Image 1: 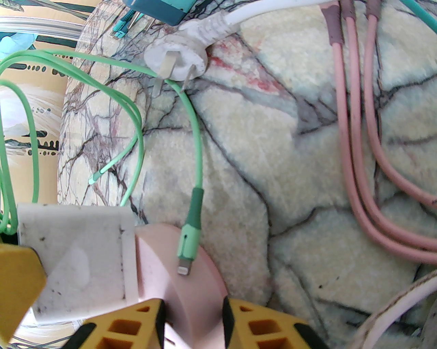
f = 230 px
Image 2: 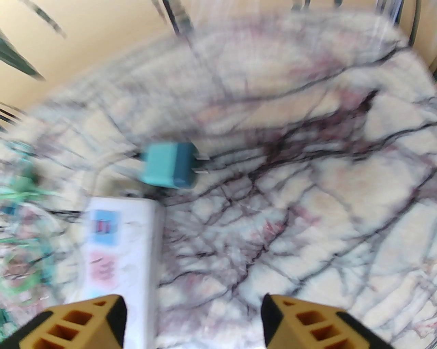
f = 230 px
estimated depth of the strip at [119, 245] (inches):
8
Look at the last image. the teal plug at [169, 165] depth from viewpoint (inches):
8
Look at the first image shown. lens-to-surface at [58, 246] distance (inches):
3
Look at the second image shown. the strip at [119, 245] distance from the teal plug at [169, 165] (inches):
3
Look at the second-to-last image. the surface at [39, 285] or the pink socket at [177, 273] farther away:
pink socket at [177, 273]
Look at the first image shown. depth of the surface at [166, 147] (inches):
5
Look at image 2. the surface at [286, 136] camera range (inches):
8
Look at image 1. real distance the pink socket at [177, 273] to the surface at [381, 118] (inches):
4
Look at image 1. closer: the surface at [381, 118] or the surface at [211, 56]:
surface at [381, 118]
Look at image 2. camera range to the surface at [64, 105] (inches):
13
